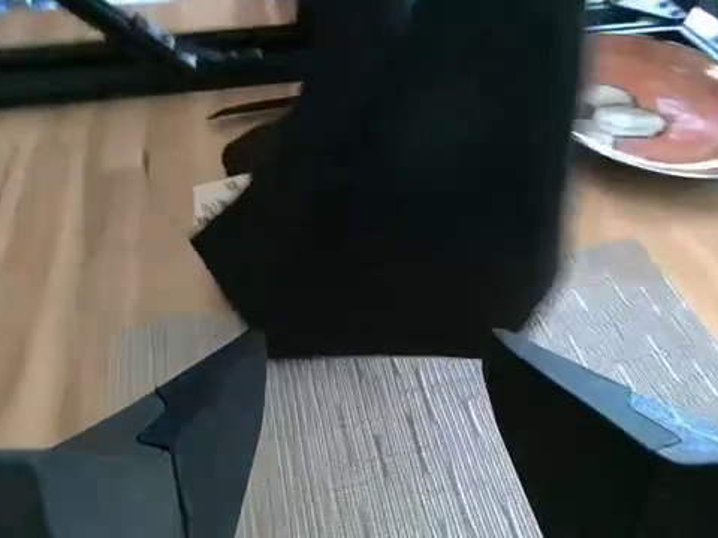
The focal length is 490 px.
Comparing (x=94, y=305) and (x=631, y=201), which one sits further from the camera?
(x=631, y=201)

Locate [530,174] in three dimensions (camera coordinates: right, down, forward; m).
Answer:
(0.060, -0.033, 0.173)

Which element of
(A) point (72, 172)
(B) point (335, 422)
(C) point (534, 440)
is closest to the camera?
(C) point (534, 440)

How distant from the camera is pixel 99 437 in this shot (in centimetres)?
5.8

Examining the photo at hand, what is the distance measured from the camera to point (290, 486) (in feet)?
0.79

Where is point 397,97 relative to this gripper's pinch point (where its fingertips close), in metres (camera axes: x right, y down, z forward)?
(0.007, -0.076, 0.054)

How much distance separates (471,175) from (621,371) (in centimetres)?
18.7

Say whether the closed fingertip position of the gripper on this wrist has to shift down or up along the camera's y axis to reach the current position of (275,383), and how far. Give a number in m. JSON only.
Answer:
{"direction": "down", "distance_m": 0.047}

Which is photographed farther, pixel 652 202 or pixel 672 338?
pixel 652 202

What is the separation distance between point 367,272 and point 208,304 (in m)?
0.13

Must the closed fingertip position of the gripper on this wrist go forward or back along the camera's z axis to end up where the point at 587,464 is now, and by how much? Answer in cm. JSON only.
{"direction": "back", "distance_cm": 3.7}

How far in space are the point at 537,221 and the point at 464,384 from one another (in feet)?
0.42

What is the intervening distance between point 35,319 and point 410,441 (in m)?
0.24

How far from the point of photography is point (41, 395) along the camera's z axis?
0.846ft

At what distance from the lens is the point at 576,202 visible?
37.8 centimetres

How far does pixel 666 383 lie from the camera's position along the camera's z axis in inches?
11.39

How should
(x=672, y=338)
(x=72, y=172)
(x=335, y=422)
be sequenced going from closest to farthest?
1. (x=335, y=422)
2. (x=672, y=338)
3. (x=72, y=172)

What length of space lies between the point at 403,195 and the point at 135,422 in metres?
0.14

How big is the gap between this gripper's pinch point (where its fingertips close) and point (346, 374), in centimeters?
17.7

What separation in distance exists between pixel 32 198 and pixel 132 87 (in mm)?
140

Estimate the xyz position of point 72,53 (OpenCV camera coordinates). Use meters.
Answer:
(-0.265, -0.200, 0.432)

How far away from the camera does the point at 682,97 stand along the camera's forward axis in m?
0.46

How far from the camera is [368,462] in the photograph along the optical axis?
0.824 feet

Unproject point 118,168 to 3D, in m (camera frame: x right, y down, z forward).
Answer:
(-0.189, -0.079, 0.371)

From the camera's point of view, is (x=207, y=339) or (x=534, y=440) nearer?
(x=534, y=440)

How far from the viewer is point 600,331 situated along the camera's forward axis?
1.009 ft

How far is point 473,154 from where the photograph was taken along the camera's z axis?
172 millimetres
